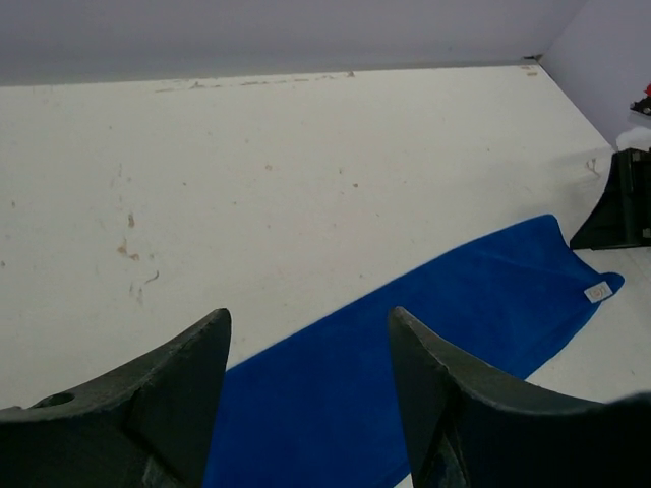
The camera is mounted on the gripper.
depth offset the spot at pixel (592, 69) relative to the spot at pixel (142, 339)	16.9 in
depth offset the spot at pixel (66, 85) relative to the spot at pixel (56, 297)	4.5 in
depth offset the spot at pixel (573, 127) relative to the spot at pixel (244, 205)	10.7 in
the spot at pixel (294, 161) depth from viewpoint	19.0 in
est. distance the spot at pixel (66, 85) to the spot at pixel (294, 161)	10.7 in
point-to-point distance the spot at pixel (592, 69)–the spot at pixel (56, 297)	37.2 in
